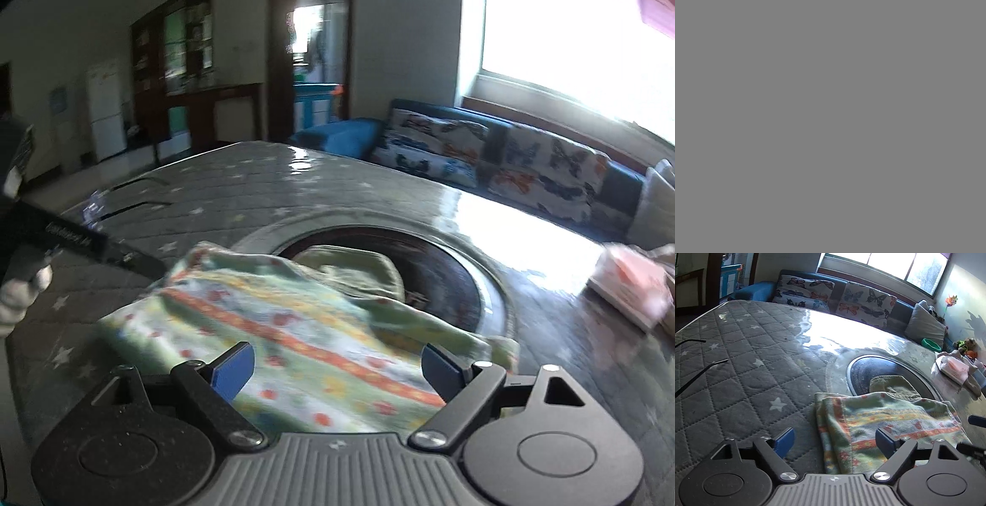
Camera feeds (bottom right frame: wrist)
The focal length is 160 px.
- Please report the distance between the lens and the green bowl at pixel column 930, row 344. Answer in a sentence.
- The camera sees the green bowl at pixel column 930, row 344 at a depth of 1.634 m.
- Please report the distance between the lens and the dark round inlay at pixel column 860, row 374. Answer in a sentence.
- The camera sees the dark round inlay at pixel column 860, row 374 at a depth of 0.330 m.
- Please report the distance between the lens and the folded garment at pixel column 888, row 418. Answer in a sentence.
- The camera sees the folded garment at pixel column 888, row 418 at a depth of 0.217 m.
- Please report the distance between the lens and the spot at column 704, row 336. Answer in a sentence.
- The camera sees the spot at column 704, row 336 at a depth of 0.298 m.
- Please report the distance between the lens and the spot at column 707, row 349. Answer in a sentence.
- The camera sees the spot at column 707, row 349 at a depth of 0.265 m.
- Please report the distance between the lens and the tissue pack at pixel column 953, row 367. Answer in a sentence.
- The camera sees the tissue pack at pixel column 953, row 367 at a depth of 0.458 m.
